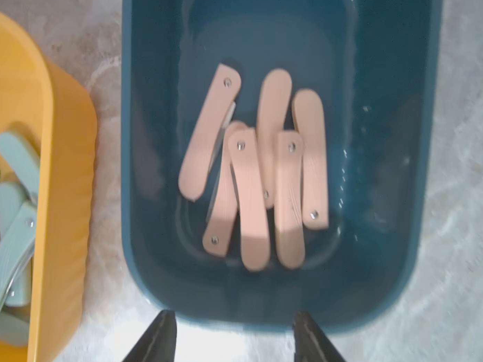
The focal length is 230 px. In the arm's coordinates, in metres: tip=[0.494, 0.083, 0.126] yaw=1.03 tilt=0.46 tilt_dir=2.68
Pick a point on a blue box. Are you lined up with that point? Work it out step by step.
Blue box: at (154, 146)
Where the gripper would land: (238, 252)
Offset right in the picture ≈ -0.056 m
Offset up in the picture ≈ 0.075 m
Picture right, in the arm's axes = (cos(yaw), sin(yaw)) = (cos(1.03), sin(1.03)) = (0.515, 0.857)
Picture up, in the arm's axes = (-sin(yaw), cos(yaw)) = (-0.857, 0.515)
Move = offset right * picture right + offset up * picture up = -0.056 * (0.515, 0.857) + 0.075 * (-0.857, 0.515) = (-0.093, -0.009) m
Goal = tip + move = (0.494, 0.083) + (-0.093, -0.009) = (0.401, 0.074) m
Distance to move = sqrt((-0.093)^2 + (-0.009)^2) = 0.093 m
Lined up (within 0.02 m)? 0.093 >= 0.02, so no
